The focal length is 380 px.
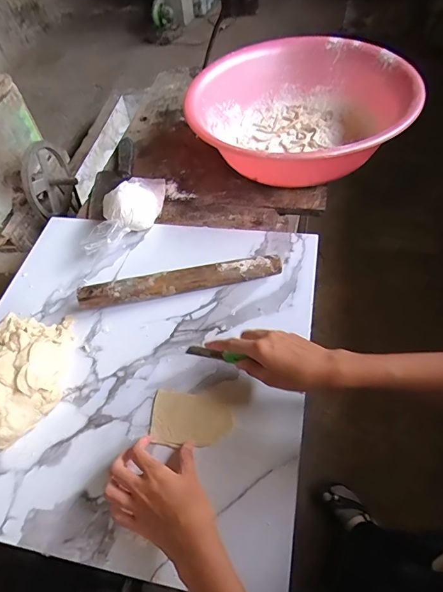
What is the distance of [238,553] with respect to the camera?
39.0 cm

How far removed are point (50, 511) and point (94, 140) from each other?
2042 mm

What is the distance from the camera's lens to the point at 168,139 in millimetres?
860

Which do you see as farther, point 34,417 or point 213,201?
point 213,201

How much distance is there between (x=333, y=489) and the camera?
1.103 m

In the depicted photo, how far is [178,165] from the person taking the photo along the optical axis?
0.800 metres

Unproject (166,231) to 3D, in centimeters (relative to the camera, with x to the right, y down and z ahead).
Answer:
(-9.7, -11.3, 66.9)

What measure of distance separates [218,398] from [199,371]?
0.146 feet

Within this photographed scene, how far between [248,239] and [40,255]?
36.3 cm

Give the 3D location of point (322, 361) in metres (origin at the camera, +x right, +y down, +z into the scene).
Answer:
(0.106, 0.068, 0.395)

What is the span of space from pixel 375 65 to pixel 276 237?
1.429 ft

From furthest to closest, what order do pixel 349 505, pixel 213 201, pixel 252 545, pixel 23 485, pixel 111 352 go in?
pixel 349 505
pixel 213 201
pixel 111 352
pixel 23 485
pixel 252 545

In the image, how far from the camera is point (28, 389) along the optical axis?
0.467 metres

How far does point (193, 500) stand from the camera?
366 mm

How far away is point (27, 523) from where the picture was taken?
0.427m

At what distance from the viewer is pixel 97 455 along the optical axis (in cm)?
46.0

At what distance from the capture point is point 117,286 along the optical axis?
56.2cm

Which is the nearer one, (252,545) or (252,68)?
(252,545)

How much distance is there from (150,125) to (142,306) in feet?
1.681

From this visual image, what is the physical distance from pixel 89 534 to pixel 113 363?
206mm

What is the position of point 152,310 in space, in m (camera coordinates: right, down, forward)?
(-0.106, 0.022, 0.577)

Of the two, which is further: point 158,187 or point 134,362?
point 158,187

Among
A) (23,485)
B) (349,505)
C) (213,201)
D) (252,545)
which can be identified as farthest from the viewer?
(349,505)
